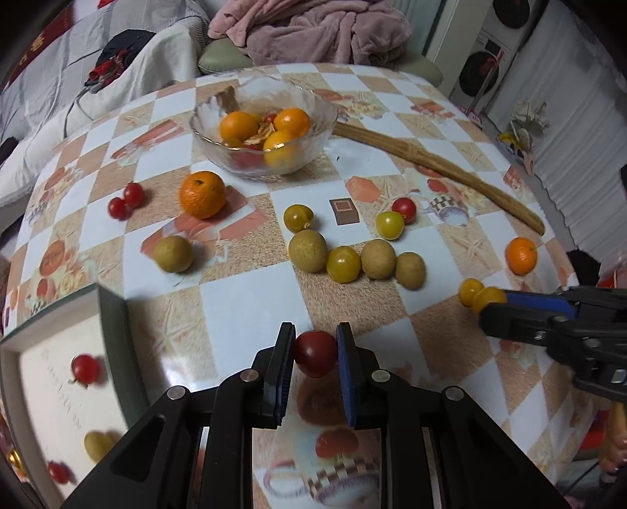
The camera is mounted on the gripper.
Measured point to point, the surface at 419,253 and the surface at 191,148 are 24.0 cm apart.
In this photo, of the surface at 266,345 and the surface at 191,148, the more distant one is the surface at 191,148.
The camera is separated from the surface at 419,253 by 18.1 cm.
The direct distance between the surface at 290,273 and the surface at 266,345 works out to 5.0 cm.
From the camera's viewpoint, the farther of the surface at 375,268 and the surface at 369,400 is the surface at 375,268.
